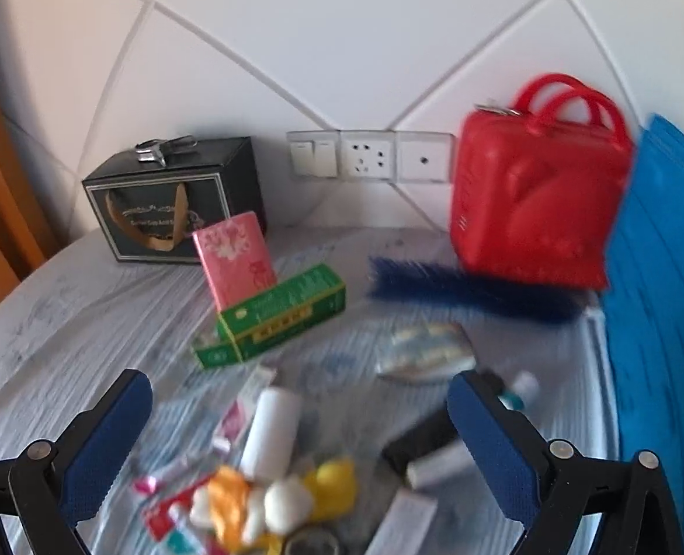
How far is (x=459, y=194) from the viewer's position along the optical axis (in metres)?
0.447

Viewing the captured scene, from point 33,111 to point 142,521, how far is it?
757mm

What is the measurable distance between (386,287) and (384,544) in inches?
11.82

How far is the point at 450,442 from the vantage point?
12.03 inches

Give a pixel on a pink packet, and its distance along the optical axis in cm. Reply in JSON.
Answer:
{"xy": [237, 259], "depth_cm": 44.2}

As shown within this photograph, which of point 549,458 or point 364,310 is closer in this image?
point 549,458

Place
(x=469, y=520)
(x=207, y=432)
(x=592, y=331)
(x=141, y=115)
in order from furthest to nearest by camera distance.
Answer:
1. (x=141, y=115)
2. (x=592, y=331)
3. (x=207, y=432)
4. (x=469, y=520)

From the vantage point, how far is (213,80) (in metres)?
0.449

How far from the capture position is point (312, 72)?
0.436 m

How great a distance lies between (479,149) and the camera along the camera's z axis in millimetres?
372

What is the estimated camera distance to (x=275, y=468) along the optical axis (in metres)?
0.286

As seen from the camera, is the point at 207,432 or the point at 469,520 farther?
the point at 207,432

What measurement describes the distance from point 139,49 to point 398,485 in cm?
66.8

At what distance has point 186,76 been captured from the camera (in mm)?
444

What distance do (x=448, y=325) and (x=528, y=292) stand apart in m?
0.162

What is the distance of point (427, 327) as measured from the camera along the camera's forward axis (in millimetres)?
359

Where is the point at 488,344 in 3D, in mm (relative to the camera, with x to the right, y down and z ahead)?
(182, 82, 414)

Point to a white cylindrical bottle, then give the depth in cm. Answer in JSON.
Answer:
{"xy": [269, 432], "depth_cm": 31.0}

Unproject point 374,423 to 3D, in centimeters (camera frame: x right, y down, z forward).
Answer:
(3.6, 15.0, 34.9)

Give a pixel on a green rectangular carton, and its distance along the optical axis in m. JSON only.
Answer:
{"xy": [275, 315], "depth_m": 0.405}
